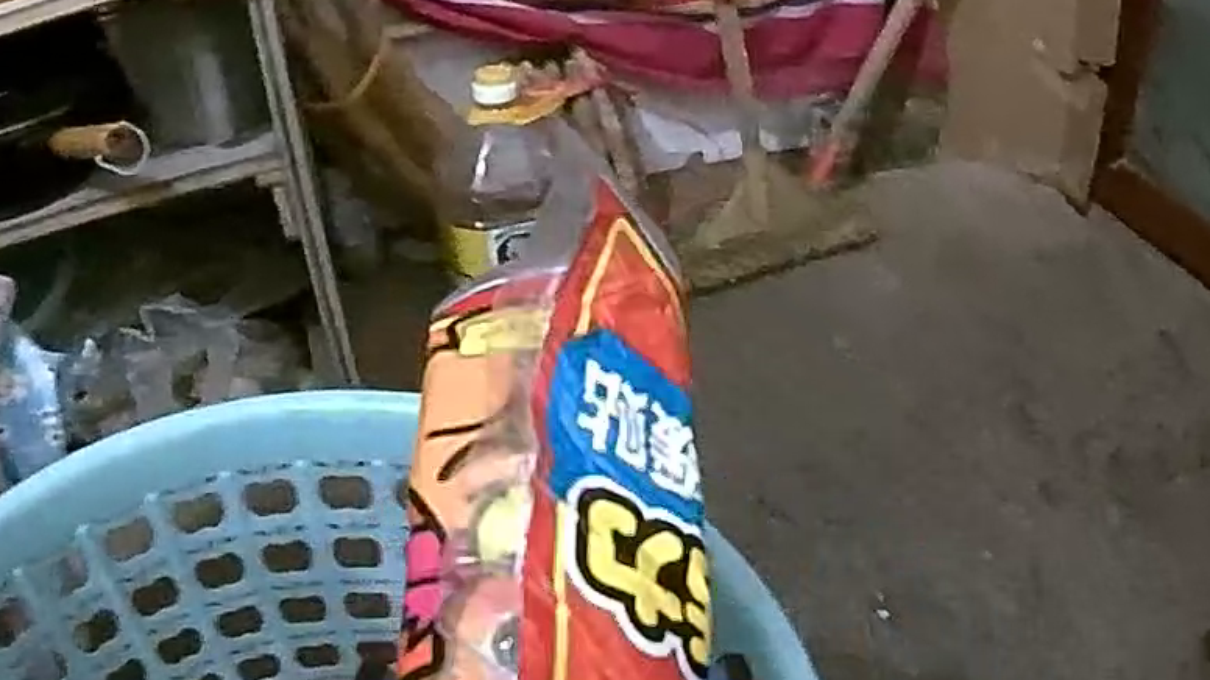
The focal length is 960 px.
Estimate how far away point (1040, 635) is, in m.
0.794
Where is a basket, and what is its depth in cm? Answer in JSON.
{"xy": [156, 619], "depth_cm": 28.9}
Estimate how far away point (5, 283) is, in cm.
49.8
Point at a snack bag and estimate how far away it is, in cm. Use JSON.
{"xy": [555, 557], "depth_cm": 11.5}
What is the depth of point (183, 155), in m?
0.784
